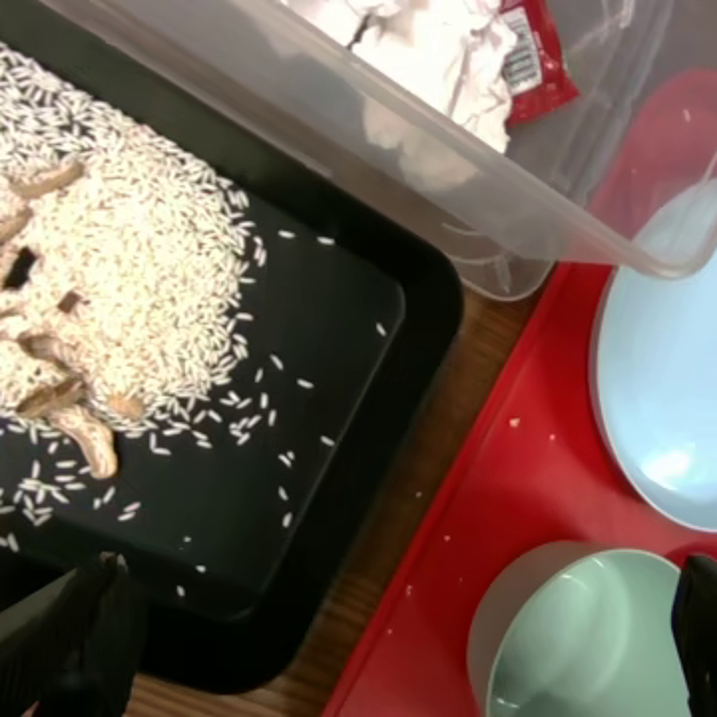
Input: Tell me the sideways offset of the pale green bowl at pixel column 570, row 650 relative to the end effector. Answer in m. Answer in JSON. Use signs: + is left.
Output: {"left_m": -0.083}
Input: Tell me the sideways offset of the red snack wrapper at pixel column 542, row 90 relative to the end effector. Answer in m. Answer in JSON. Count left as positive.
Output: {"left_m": -0.059}
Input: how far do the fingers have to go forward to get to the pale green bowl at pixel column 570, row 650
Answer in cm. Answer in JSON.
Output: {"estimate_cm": 16.3}
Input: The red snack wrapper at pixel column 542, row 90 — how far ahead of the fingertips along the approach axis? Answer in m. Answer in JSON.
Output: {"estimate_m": 0.243}
